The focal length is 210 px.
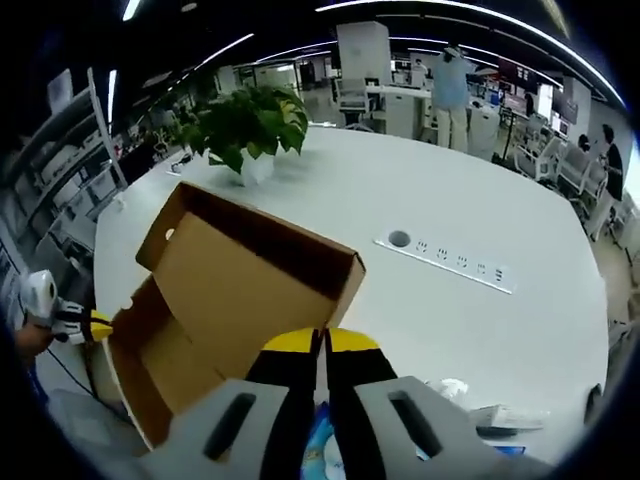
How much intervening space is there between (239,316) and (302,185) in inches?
17.22

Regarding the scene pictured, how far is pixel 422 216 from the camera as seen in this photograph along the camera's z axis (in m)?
0.413

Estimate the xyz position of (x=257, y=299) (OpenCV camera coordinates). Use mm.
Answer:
(-56, 56, 174)

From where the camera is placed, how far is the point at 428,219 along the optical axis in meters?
0.406

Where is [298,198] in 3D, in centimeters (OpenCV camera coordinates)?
(-5.5, -9.3, 51.2)

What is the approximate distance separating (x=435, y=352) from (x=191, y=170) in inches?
42.98

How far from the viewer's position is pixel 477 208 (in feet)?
1.349

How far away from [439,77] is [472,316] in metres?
2.384

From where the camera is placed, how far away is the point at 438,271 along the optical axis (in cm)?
31.4

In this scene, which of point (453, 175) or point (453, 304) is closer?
point (453, 304)

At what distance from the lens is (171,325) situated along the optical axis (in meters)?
0.282

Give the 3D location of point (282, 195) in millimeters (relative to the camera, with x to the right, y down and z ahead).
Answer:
(-99, -105, 533)

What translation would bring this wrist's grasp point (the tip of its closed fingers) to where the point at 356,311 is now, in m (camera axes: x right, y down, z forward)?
(0.040, 0.054, 0.161)

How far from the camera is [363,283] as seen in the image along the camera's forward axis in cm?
32.1

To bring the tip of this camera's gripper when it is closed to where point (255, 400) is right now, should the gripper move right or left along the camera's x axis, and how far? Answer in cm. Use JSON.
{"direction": "left", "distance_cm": 3.3}

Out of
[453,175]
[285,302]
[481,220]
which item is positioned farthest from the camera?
[453,175]

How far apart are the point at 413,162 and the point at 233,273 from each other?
0.616m

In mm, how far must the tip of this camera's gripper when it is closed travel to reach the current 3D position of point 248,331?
86

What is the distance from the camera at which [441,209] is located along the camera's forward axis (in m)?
0.423

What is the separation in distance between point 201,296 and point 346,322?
193 mm

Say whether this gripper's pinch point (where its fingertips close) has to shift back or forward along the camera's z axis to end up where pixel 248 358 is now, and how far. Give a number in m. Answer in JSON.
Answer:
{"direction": "forward", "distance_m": 0.022}

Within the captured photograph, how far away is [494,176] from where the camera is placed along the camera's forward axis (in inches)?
20.16

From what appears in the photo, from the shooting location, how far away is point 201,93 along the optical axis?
4367 mm

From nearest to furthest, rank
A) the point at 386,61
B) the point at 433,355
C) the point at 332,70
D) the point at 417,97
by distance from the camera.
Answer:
the point at 433,355 < the point at 417,97 < the point at 386,61 < the point at 332,70

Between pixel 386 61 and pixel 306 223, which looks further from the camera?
pixel 386 61

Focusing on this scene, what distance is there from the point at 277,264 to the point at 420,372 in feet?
0.742

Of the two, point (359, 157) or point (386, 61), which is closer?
point (359, 157)
